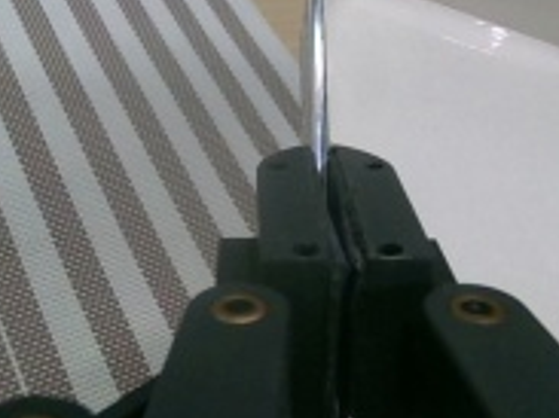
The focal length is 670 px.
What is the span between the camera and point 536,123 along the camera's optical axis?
172 millimetres

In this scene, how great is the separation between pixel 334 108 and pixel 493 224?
1.77 inches

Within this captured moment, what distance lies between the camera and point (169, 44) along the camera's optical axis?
0.927ft

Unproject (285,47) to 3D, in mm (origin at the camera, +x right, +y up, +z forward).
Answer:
(3, 78, 314)

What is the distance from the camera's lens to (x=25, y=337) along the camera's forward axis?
18.8 centimetres

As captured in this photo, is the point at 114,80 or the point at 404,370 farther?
the point at 114,80

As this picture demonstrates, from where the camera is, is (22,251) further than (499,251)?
Yes

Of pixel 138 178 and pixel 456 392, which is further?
pixel 138 178

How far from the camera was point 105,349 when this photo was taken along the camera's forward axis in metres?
0.196

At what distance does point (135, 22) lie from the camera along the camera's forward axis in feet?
0.925

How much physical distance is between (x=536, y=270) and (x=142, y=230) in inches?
5.01

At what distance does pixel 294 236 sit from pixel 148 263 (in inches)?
5.68

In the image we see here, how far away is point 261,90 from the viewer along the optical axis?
28.9 cm

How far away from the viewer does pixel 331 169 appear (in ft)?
0.318

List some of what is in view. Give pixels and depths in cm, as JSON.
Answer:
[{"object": "plate", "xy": [526, 147], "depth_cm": 16.7}]

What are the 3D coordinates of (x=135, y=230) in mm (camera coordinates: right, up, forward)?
(-49, -7, 223)

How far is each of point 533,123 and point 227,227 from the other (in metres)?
0.111

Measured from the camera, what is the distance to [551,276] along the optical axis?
0.498 feet
